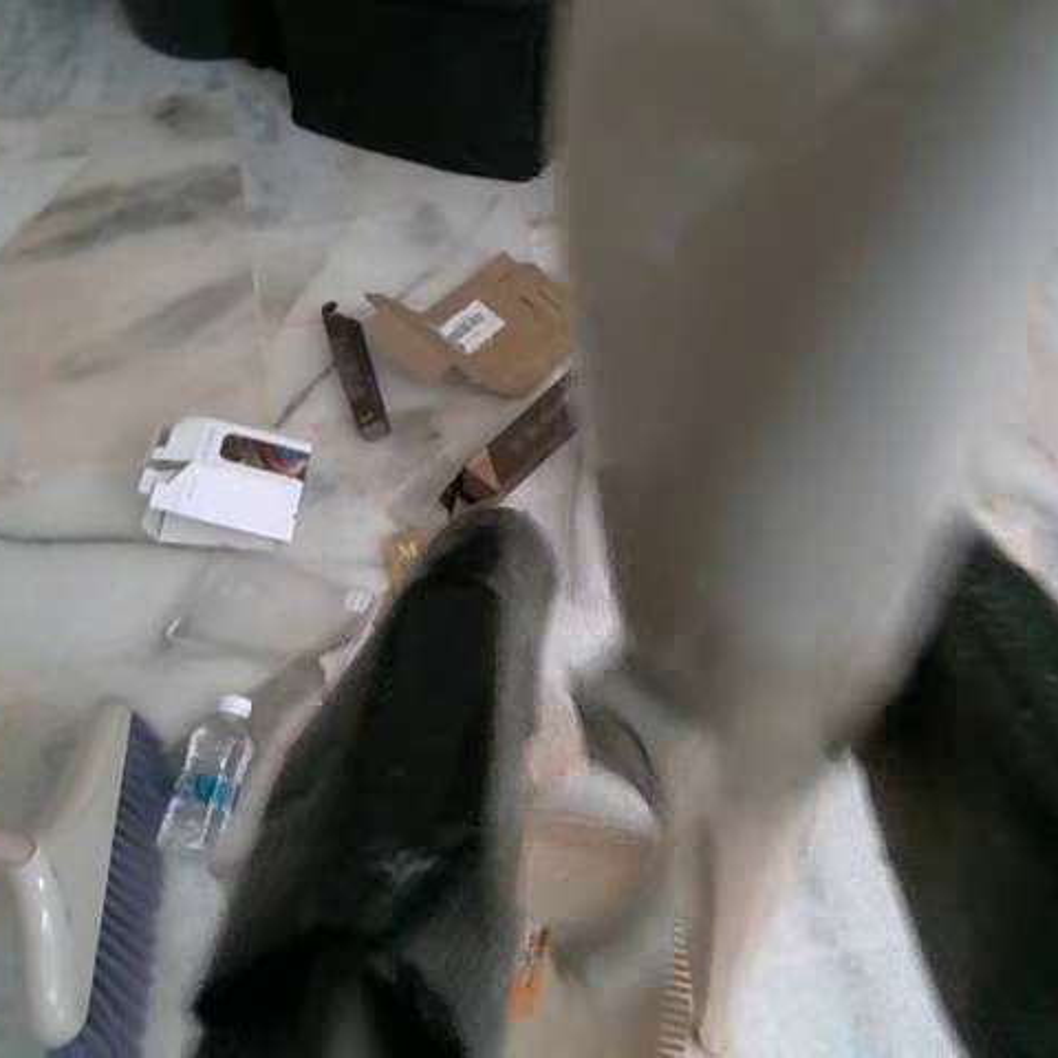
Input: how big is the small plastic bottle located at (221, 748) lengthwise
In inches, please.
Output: 5.0 in.
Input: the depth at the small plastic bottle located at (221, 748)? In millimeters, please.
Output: 737 mm.
